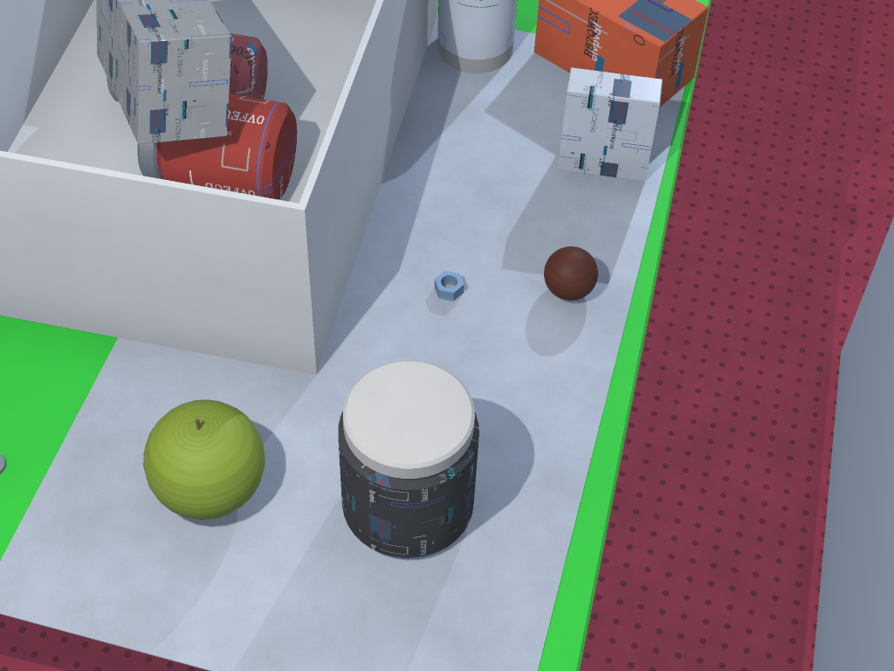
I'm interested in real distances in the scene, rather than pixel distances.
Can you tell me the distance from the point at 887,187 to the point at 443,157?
1084mm

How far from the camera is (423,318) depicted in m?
1.066

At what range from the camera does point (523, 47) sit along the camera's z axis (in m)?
1.254

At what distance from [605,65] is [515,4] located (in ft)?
0.294

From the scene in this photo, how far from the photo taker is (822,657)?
1.547 meters

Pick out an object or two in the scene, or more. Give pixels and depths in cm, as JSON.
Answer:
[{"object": "jar", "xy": [233, 155], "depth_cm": 107.1}, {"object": "box", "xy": [608, 123], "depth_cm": 111.6}]

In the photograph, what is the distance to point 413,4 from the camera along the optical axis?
114.6cm

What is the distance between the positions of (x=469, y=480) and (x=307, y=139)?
0.386 metres

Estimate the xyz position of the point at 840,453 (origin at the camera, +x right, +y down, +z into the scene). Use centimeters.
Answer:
(46.1, 13.8, 170.8)

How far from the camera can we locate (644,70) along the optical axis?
1170 millimetres

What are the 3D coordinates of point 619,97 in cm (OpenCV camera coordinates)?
(12.9, -17.9, 109.4)

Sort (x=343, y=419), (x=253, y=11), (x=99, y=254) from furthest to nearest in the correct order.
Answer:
(x=253, y=11) → (x=99, y=254) → (x=343, y=419)

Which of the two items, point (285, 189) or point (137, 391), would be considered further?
point (285, 189)

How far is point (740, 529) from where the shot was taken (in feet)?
5.581

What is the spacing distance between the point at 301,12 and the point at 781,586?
85.3cm

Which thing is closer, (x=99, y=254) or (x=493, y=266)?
(x=99, y=254)

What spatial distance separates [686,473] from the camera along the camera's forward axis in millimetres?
1748

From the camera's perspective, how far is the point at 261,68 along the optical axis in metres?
1.166
